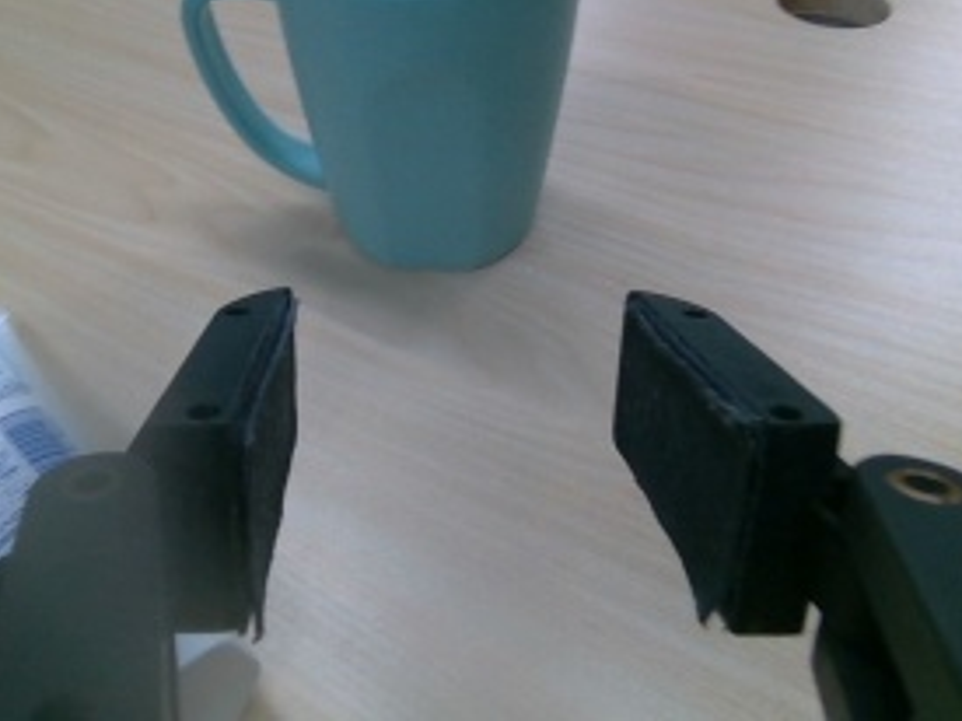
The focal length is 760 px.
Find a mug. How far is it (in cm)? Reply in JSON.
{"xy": [435, 141], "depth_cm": 21.2}
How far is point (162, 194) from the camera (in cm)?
29.6
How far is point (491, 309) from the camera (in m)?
0.243
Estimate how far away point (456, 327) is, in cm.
23.8
